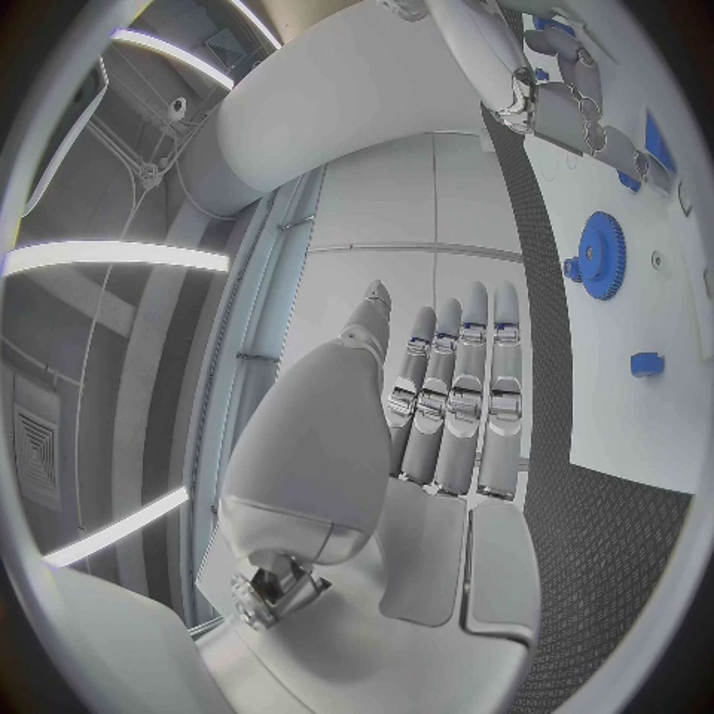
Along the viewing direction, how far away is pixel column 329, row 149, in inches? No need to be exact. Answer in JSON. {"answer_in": 49}
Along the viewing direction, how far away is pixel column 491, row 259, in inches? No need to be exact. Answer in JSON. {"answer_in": 37}
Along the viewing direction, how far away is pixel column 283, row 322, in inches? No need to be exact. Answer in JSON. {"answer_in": 70}
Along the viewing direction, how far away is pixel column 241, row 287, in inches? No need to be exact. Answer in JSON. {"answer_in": 70}
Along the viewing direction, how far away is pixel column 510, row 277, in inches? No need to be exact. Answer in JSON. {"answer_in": 35}
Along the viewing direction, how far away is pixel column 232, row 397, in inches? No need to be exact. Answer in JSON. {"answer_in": 70}
